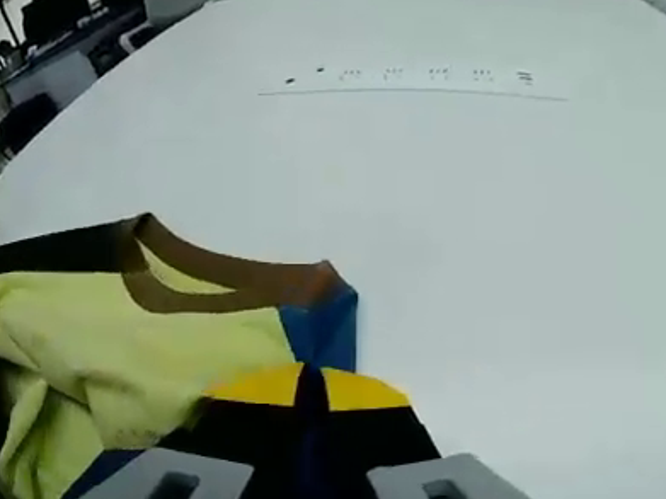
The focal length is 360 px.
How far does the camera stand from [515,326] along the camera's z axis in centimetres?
14.6

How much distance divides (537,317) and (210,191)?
217 mm

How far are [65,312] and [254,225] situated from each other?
0.394 feet

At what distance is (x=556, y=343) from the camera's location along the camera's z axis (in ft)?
0.445

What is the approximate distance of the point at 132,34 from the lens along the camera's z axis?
1.542 meters

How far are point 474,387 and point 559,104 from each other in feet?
0.786

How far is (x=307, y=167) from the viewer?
9.37 inches

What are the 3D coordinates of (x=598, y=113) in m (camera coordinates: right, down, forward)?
(0.225, -0.102, 0.223)

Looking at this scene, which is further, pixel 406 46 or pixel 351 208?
pixel 406 46

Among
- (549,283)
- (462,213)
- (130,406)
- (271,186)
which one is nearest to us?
(130,406)

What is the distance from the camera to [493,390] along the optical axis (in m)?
0.131

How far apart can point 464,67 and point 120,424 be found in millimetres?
367

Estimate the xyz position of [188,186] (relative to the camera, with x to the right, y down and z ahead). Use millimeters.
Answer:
(-107, -45, 249)

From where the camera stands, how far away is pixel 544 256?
0.534 ft

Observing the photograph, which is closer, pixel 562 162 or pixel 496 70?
pixel 562 162

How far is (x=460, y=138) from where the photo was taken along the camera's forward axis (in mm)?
230

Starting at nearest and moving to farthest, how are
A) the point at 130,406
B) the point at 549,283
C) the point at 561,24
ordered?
the point at 130,406 < the point at 549,283 < the point at 561,24

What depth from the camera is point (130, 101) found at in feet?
1.333

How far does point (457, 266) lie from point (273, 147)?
0.538ft

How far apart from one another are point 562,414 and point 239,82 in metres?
0.402

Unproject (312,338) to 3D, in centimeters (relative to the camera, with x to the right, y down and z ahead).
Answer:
(-0.8, 3.5, 13.8)

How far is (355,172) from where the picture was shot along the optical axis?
0.743 ft
